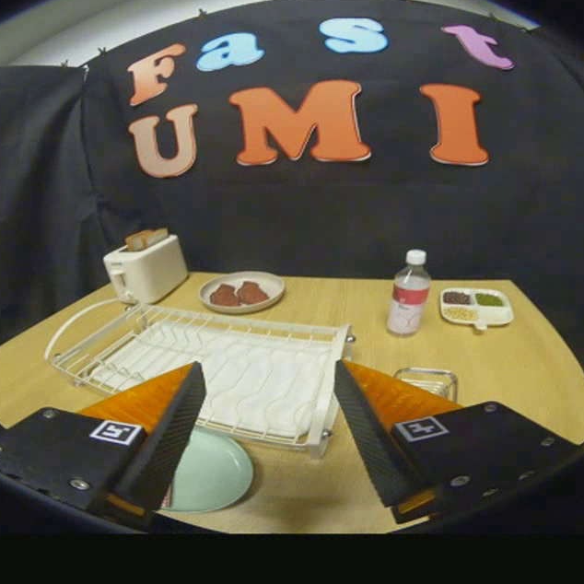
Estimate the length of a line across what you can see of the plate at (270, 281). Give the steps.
Physical span ~ 20.1 cm
Opposite edges: (199, 296), (283, 289)
Span in pixels = sqrt((283 - 199)**2 + (296 - 289)**2) = 84 px
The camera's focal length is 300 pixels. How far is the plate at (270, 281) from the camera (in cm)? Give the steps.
Distance = focal length * physical span / span in pixels = 300 * 20.1 / 84 = 71.8 cm
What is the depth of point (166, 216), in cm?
101.5
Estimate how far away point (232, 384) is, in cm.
41.2
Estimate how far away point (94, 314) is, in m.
0.67
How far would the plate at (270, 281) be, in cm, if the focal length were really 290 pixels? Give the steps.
Distance = focal length * physical span / span in pixels = 290 * 20.1 / 84 = 69.4 cm
